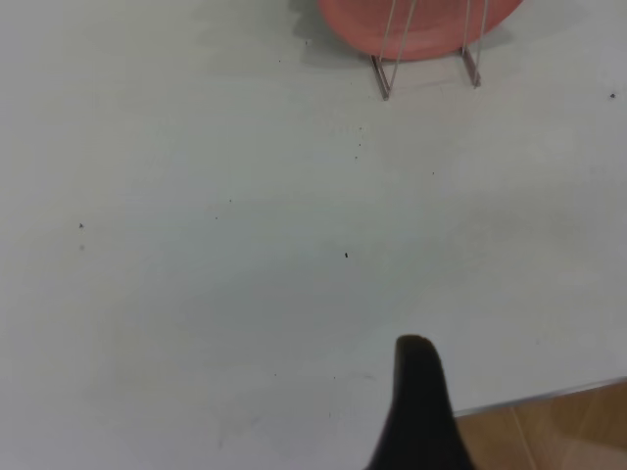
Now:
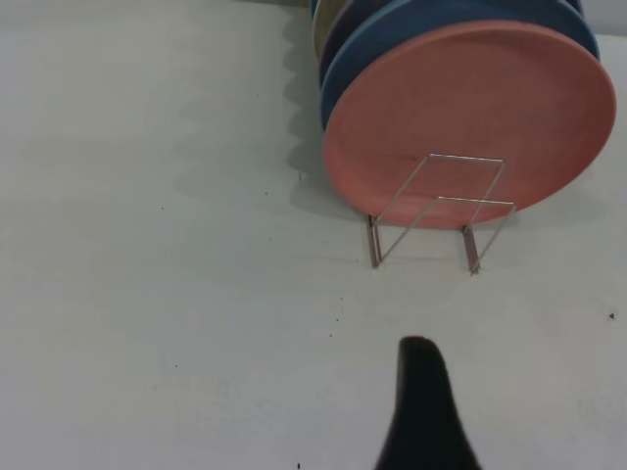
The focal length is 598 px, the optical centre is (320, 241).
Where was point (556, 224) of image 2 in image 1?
[544, 35]
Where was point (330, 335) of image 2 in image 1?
[357, 155]
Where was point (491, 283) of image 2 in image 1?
[492, 91]
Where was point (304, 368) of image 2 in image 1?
[340, 182]
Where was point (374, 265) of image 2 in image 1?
[385, 98]
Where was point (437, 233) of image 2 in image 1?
[436, 62]
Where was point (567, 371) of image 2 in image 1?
[571, 144]
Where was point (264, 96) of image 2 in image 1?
out of view
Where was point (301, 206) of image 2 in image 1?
[313, 65]
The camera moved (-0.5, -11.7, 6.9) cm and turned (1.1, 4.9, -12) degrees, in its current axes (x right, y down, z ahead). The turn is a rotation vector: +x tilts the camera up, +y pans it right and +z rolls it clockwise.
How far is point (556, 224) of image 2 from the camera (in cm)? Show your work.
Match in image 1: (544, 35)
Lens distortion: small
Without the rotation = (544, 35) rotated by (-1.1, -4.9, 12) degrees = (522, 98)
Disparity in y = 98 − 224 = -126 px
Pixels from centre = 98 − 241 = -143 px
Depth = (focal length × move down − pixels from centre × move ahead) / disparity = (598 × (-11.7) − (-143) × 6.9) / (-126) = (-6996.6 − (-986.7)) / (-126) = -6009.9 / (-126) = 47.7 cm
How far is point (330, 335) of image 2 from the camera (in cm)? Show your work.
Match in image 1: (357, 155)
Lens distortion: small
Without the rotation = (357, 155) rotated by (-1.1, -4.9, 12) degrees = (322, 171)
Disparity in y = 171 − 335 = -164 px
Pixels from centre = 171 − 241 = -70 px
Depth = (focal length × move down − pixels from centre × move ahead) / disparity = (598 × (-11.7) − (-70) × 6.9) / (-164) = (-6996.6 − (-483)) / (-164) = -6513.6 / (-164) = 39.7 cm
